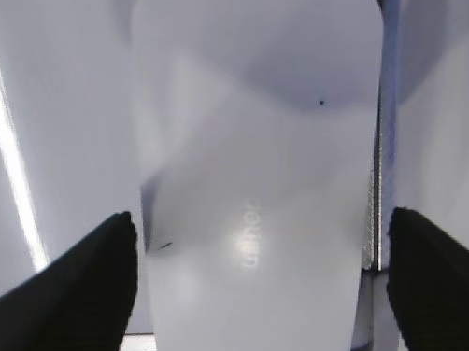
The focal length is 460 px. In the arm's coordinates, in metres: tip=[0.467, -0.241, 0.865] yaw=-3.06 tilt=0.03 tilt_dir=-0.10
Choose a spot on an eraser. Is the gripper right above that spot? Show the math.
Eraser: pixel (258, 150)
Going straight down, the gripper lands at: (260, 231)
Gap right in the picture ≈ 0.000 m
Gap up in the picture ≈ 0.023 m
Picture right, in the arm's axes = (cos(yaw), sin(yaw)) = (cos(-3.06), sin(-3.06)) = (-0.997, -0.082)
Picture up, in the arm's axes = (-sin(yaw), cos(yaw)) = (0.082, -0.997)
Move = gap right · picture right + gap up · picture up = 0.000 · (-0.997, -0.082) + 0.023 · (0.082, -0.997) = (0.002, -0.023) m
New position = tip + move = (0.467, -0.241) + (0.002, -0.023) = (0.469, -0.264) m
Distance to move = √(0.002² + (-0.023)²) = 0.023 m
Lined up (within 0.02 m)? 0.023 ≥ 0.02, so no
